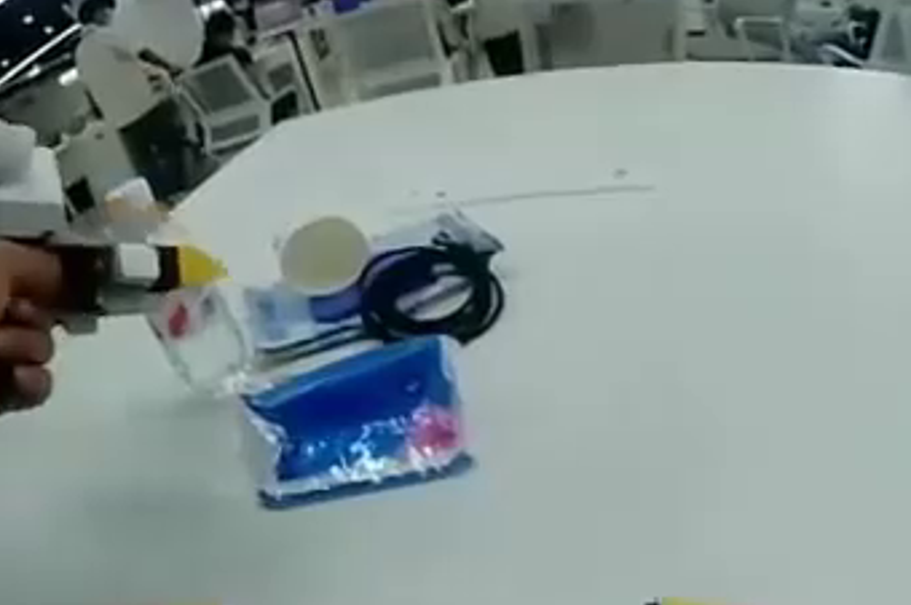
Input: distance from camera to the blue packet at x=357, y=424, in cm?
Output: 34.0
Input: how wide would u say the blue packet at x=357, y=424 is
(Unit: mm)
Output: 80
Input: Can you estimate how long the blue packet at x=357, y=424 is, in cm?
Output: 12.7
